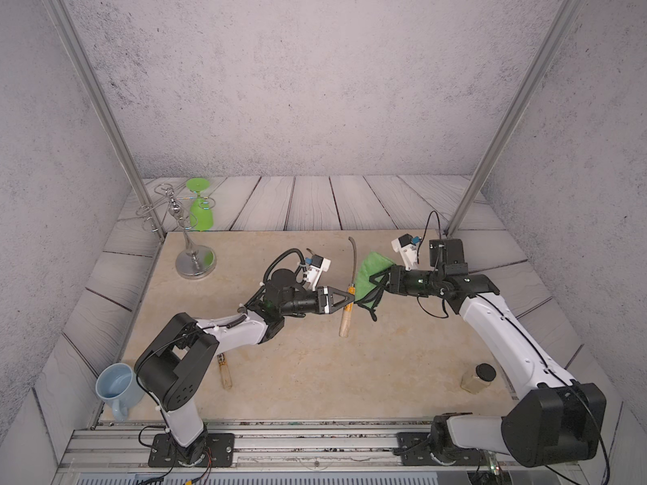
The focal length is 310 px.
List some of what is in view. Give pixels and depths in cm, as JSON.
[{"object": "aluminium base rail", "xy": [349, 445], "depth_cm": 75.9}, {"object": "chrome glass rack stand", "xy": [197, 262], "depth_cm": 113.5}]
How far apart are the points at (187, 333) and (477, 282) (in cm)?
54.0
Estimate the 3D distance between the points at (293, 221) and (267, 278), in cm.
59.8
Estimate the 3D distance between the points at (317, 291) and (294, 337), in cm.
28.7
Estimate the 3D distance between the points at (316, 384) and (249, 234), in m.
0.641
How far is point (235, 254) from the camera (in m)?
1.172
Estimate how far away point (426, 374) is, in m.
0.869
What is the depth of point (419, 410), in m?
0.809
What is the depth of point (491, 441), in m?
0.525
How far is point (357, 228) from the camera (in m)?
1.271
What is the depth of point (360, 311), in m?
0.771
